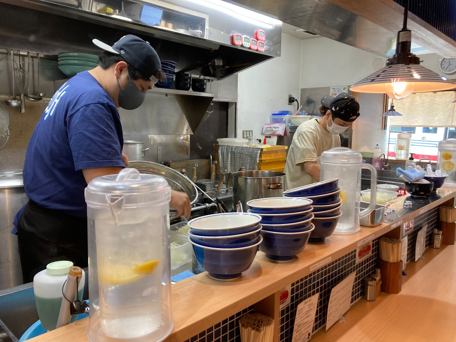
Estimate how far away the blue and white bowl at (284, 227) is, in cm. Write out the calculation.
Opposite edges: (262, 229), (313, 218)
True size ≈ 16.3 cm
Apparent size = √((313 - 262)² + (229 - 218)²) = 52 px
Focal length ≈ 330 px
Distance = focal length × true size / apparent size = 330 × 16.3 / 52 = 103.4 cm
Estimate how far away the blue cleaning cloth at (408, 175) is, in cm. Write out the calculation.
Opposite edges: (396, 168), (423, 177)
True size ≈ 20.4 cm
Apparent size = √((423 - 396)² + (177 - 168)²) = 28 px
Distance = focal length × true size / apparent size = 330 × 20.4 / 28 = 240.4 cm
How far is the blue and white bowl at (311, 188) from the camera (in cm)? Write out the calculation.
Opposite edges: (284, 195), (338, 182)
True size ≈ 20.3 cm
Apparent size = √((338 - 284)² + (195 - 182)²) = 56 px
Distance = focal length × true size / apparent size = 330 × 20.3 / 56 = 119.6 cm
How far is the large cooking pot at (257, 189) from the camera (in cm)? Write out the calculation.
Opposite edges: (232, 189), (285, 189)
True size ≈ 31.6 cm
Apparent size = 285 - 232 = 53 px
Distance = focal length × true size / apparent size = 330 × 31.6 / 53 = 196.8 cm
